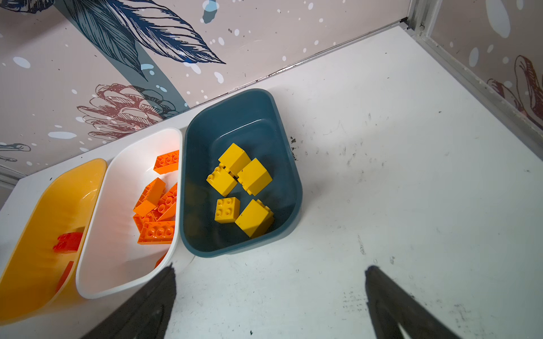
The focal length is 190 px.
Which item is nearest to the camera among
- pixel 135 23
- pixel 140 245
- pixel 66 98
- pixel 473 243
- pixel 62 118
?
pixel 473 243

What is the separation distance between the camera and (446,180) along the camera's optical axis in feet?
0.776

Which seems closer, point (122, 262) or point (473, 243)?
point (473, 243)

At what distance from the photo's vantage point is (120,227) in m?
0.335

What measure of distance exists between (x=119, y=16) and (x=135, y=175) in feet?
0.934

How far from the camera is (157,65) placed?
0.434m

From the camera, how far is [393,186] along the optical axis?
253mm

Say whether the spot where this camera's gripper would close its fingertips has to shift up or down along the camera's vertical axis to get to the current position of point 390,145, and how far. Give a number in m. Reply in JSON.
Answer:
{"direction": "up", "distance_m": 0.079}

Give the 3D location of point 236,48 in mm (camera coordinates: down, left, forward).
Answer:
(-250, 77, 429)

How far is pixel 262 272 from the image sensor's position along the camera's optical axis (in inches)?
9.96

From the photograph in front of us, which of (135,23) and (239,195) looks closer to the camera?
(239,195)

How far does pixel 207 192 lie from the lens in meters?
0.322

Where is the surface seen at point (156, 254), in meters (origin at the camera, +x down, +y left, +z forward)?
(0.134, 0.187, 0.311)

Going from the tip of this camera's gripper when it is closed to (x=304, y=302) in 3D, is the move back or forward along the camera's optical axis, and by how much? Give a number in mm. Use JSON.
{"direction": "forward", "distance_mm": 129}

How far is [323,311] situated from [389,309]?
172 mm

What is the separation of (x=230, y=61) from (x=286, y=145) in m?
0.305

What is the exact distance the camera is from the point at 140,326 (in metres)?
0.070

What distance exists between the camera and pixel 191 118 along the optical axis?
46.3cm

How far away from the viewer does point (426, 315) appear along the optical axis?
6.4 cm

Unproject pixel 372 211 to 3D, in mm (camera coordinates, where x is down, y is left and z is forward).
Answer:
(54, -132, 246)

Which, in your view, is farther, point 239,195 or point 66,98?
point 66,98

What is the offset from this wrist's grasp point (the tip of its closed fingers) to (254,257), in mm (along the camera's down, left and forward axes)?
(67, 21, 171)

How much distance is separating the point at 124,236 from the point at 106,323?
348 mm

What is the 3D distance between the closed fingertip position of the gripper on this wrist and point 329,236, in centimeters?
17.6

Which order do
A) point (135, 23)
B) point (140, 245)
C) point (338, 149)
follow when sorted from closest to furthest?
1. point (338, 149)
2. point (140, 245)
3. point (135, 23)

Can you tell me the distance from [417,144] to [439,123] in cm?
4.5

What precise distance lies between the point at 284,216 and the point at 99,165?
0.389 meters
